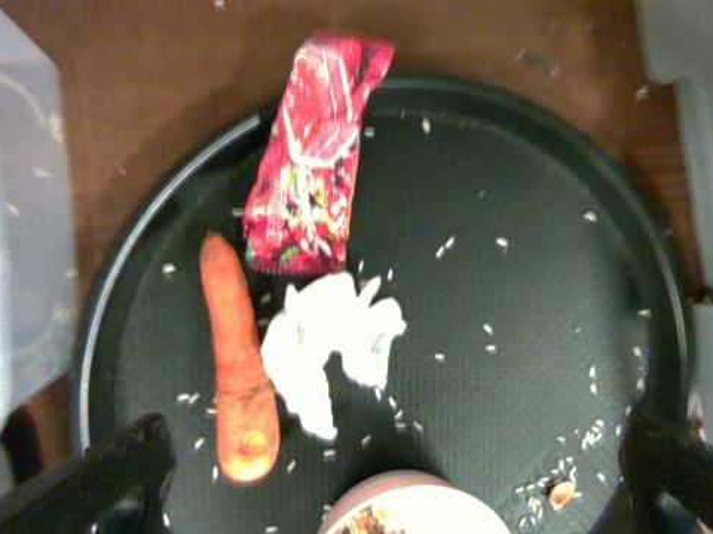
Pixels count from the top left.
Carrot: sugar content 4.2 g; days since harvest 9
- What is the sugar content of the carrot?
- The carrot's sugar content is 4.2 g.
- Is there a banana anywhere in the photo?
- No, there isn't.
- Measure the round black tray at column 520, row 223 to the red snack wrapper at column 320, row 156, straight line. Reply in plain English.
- Roughly 13.0 centimetres in a straight line.
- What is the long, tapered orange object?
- A carrot
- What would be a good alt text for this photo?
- A round black tray holds a carrot, a red wrapper, a crumpled white tissue and scattered grains of rice.
